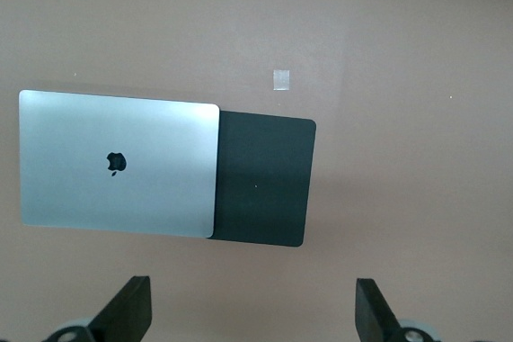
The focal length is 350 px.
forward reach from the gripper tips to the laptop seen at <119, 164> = 0.369 metres
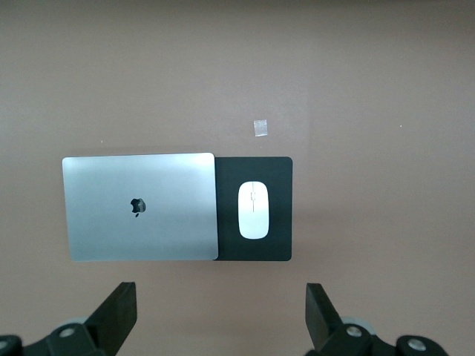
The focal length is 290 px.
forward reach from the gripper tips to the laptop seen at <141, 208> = 0.395 metres
